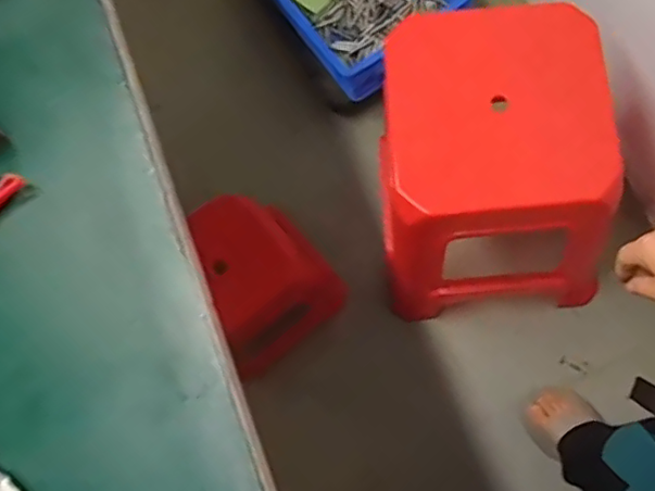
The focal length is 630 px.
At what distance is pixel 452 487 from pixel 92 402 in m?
0.866

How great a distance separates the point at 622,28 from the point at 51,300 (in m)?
0.880

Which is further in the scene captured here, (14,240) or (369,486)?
(369,486)

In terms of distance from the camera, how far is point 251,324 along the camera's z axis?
1203 mm

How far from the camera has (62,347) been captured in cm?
55.8

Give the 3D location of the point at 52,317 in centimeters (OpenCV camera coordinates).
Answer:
(-21.5, 5.8, 56.6)

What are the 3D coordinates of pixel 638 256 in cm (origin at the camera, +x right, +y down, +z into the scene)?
(26.3, 1.0, 49.6)

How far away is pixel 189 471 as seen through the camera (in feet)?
1.648

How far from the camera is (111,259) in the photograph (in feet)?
1.866

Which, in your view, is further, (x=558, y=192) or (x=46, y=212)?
(x=558, y=192)

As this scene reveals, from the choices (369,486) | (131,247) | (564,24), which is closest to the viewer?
(131,247)

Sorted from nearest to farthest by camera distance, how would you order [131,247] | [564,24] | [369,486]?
[131,247], [564,24], [369,486]

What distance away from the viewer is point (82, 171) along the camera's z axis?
0.590 m

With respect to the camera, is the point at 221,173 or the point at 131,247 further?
the point at 221,173

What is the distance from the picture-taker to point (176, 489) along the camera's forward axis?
1.660 ft

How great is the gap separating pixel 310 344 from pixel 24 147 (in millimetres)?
742

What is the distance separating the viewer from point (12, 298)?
0.577 m

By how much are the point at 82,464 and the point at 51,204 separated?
215mm

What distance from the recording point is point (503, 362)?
4.056ft

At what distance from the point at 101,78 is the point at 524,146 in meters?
0.487

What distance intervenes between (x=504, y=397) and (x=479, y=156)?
61.3cm

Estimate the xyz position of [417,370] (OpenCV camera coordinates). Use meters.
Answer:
(0.186, 0.250, 1.253)

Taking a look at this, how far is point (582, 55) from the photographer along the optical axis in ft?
2.589
